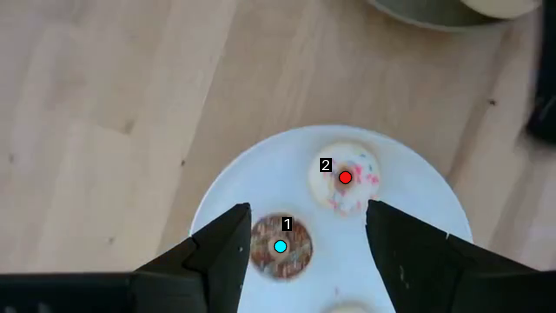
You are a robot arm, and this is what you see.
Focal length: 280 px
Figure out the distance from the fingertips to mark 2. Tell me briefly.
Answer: Distance from the fingertips to mark 2: 9.2 cm.
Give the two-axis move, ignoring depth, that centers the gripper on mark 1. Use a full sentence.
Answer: To line the gripper up with mark 1, it should move 1.0 cm left and 6.8 cm down.
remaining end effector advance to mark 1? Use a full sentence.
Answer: The axial distance from the jaws to mark 1 is 6.6 cm.
